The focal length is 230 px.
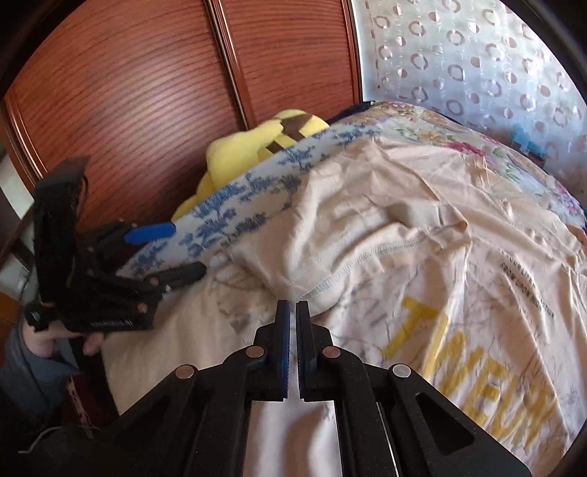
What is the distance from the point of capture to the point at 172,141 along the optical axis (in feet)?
1.807

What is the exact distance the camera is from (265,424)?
0.098 meters

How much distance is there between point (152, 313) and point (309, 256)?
11.1 cm

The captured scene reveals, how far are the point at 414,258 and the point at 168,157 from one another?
683 mm

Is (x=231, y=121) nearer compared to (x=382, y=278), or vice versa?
(x=382, y=278)

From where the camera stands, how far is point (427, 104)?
1.320m

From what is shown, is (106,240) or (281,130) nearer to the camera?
(106,240)

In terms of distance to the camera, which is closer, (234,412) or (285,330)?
(234,412)

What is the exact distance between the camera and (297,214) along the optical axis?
0.160m

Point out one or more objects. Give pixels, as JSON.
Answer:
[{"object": "grey sleeve", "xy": [18, 371]}]

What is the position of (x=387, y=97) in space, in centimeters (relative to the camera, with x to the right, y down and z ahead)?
(83.0, -133.7, 154.3)

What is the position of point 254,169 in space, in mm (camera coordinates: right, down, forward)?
(-42, -88, 235)

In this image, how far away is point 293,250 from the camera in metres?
0.142

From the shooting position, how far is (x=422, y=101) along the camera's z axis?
1.337 metres

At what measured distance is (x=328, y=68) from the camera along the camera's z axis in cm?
74.5

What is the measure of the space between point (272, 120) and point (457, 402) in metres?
0.515

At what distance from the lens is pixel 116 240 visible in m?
0.157

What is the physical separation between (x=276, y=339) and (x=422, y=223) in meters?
0.139
